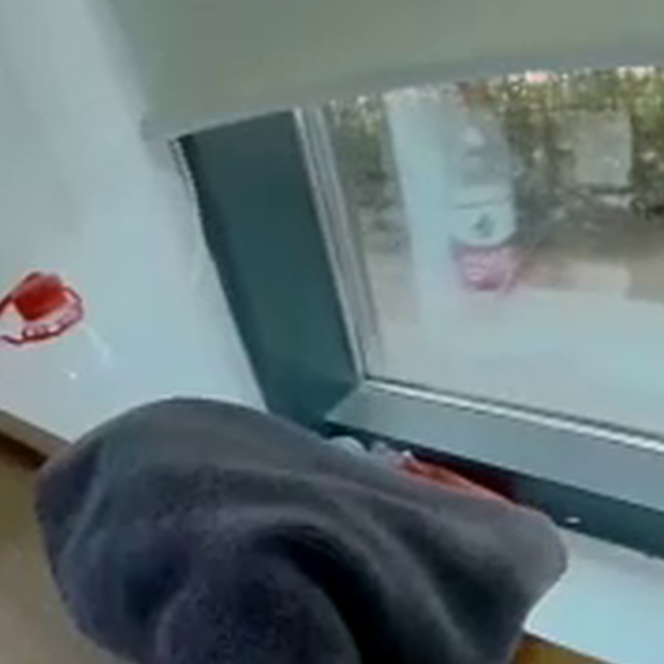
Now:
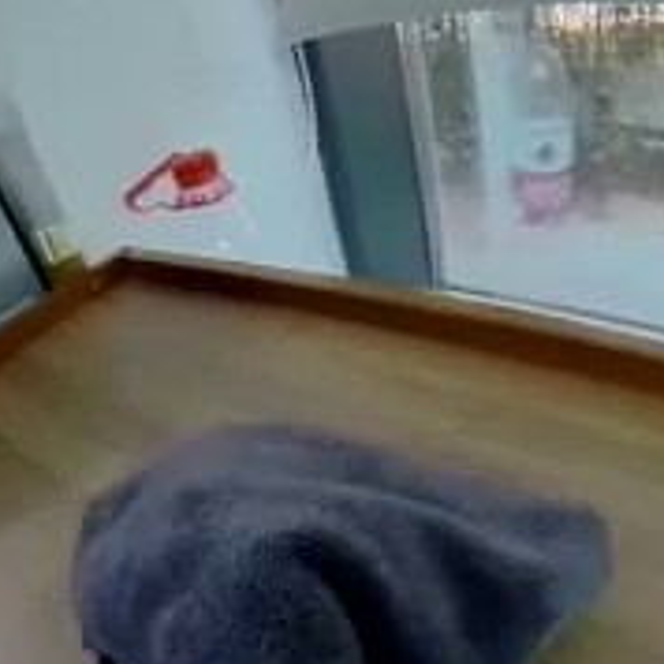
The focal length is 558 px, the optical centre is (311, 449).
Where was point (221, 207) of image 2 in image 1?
[70, 336]
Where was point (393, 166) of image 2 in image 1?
[298, 258]
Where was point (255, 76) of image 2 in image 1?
[124, 184]
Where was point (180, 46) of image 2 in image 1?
[32, 157]
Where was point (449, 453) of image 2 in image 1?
out of view
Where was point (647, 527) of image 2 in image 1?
out of view
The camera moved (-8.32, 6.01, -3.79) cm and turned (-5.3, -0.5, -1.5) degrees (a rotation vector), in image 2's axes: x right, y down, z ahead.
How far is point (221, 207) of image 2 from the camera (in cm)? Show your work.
Same point in image 1: (70, 336)
Lens distortion: too large to triangulate
Depth ≈ 34.9 cm
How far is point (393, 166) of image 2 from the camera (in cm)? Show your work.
Same point in image 1: (298, 258)
Lens distortion: too large to triangulate
Depth ≈ 51.5 cm
